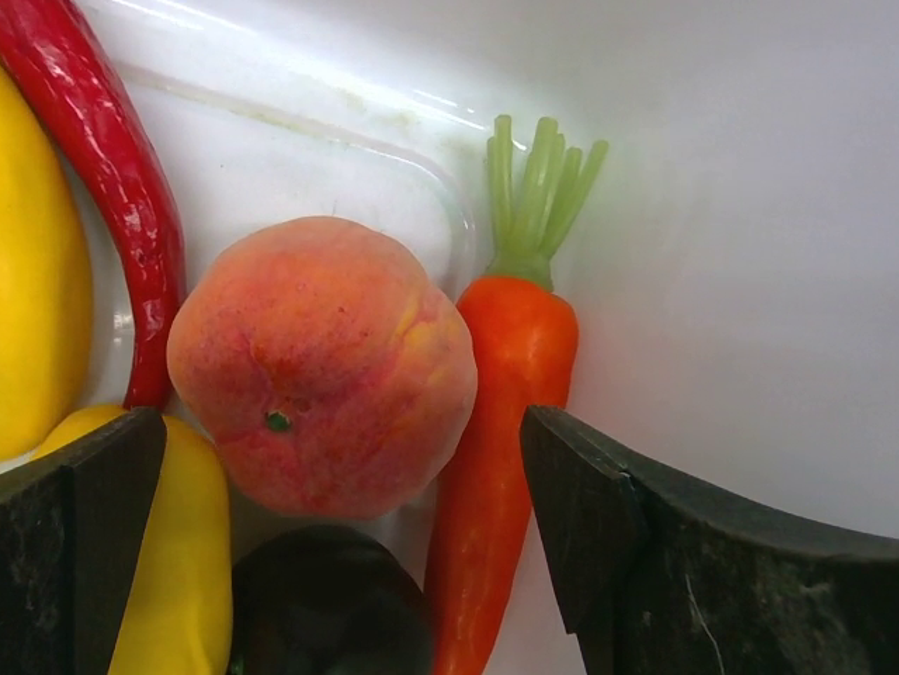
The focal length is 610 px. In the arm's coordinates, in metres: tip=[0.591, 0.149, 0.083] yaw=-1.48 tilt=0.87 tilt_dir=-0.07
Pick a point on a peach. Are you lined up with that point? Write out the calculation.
Peach: pixel (323, 371)
Going straight down, the gripper lands at: (343, 416)
Error right in the image: about -0.006 m
Error up in the image: about 0.012 m
Image right, in the arm's axes = (cos(yaw), sin(yaw)) = (cos(-1.48), sin(-1.48)) = (0.091, -0.996)
Image up, in the arm's axes = (-sin(yaw), cos(yaw)) = (0.996, 0.091)
Move = error right * image right + error up * image up = -0.006 * (0.091, -0.996) + 0.012 * (0.996, 0.091) = (0.011, 0.007) m
Goal = tip + move = (0.591, 0.149) + (0.011, 0.007) = (0.602, 0.156) m
Length of the move = sqrt(0.011^2 + 0.007^2) = 0.013 m
Lined up (within 0.02 m)? 0.013 < 0.02, so yes
